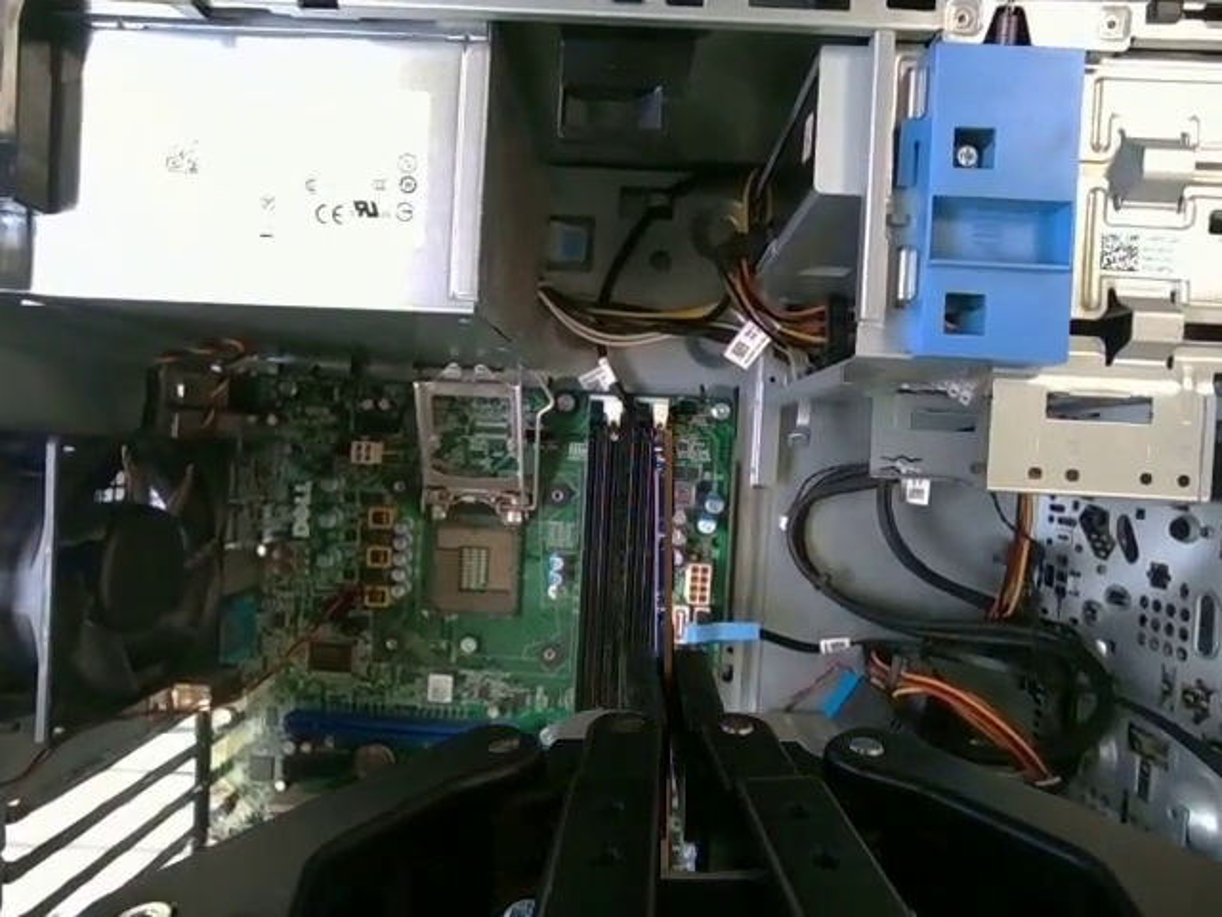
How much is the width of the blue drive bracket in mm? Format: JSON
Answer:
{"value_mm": 45}
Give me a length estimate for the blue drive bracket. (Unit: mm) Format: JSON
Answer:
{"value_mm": 80}
